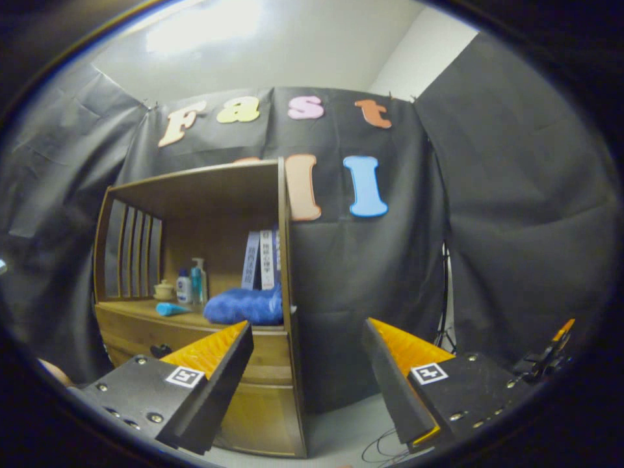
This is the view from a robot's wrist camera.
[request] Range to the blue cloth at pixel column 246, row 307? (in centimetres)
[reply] Seen from the camera, the blue cloth at pixel column 246, row 307 lies at a depth of 34.5 cm.
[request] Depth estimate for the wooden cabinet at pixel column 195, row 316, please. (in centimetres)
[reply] The z-distance from the camera to the wooden cabinet at pixel column 195, row 316 is 40.6 cm.
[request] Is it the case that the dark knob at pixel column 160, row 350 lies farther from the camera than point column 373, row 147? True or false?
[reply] false
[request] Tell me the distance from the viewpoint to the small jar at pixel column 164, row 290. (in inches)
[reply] From where the picture was taken, the small jar at pixel column 164, row 290 is about 23.3 in away.
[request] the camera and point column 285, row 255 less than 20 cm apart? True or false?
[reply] false
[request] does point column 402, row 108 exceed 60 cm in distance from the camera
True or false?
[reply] true
